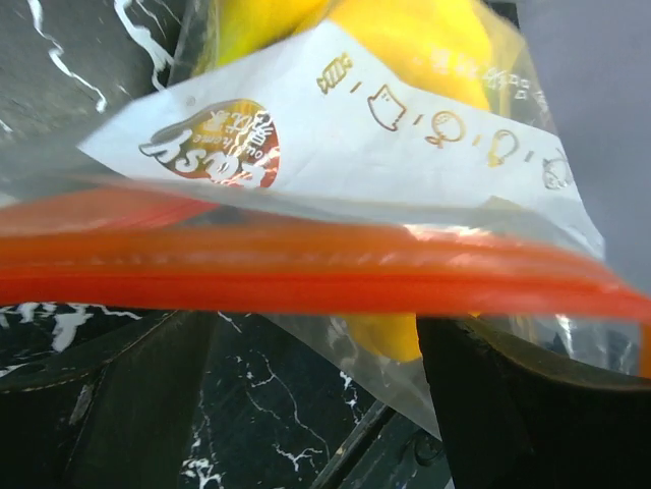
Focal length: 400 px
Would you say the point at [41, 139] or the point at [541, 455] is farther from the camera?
The point at [41, 139]

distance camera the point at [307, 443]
About 10.5 in

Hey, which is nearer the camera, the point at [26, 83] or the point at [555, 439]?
The point at [555, 439]

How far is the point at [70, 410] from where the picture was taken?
About 2.5 in

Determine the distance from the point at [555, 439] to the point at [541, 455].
About 0.3 in

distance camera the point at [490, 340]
About 3.6 in

